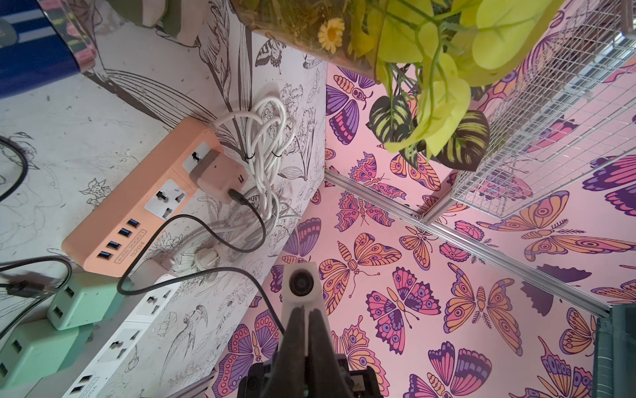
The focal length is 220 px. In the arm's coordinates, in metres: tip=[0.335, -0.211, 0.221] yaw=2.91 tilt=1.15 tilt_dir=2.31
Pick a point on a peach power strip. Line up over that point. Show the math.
Peach power strip: at (104, 243)
Where the gripper would land: (35, 142)
Gap right in the picture ≈ -0.030 m, ignoring height (the point only appears right of the landing spot because of the viewpoint)
Gap up in the picture ≈ -0.070 m
Picture right, in the arm's axes = (cos(yaw), sin(yaw)) = (cos(2.91), sin(2.91)) = (-0.973, 0.230)
Picture up, in the arm's axes = (-sin(yaw), cos(yaw)) = (-0.230, -0.973)
Move = gap right * picture right + gap up * picture up = -0.030 * (-0.973, 0.230) + (-0.070) * (-0.230, -0.973) = (0.045, 0.061) m
Goal = tip + move = (0.335, -0.211) + (0.045, 0.061) = (0.380, -0.150) m
Length of the move = sqrt(0.045^2 + 0.061^2) = 0.076 m
Lined up before moving (within 0.02 m)? 0.076 >= 0.02, so no
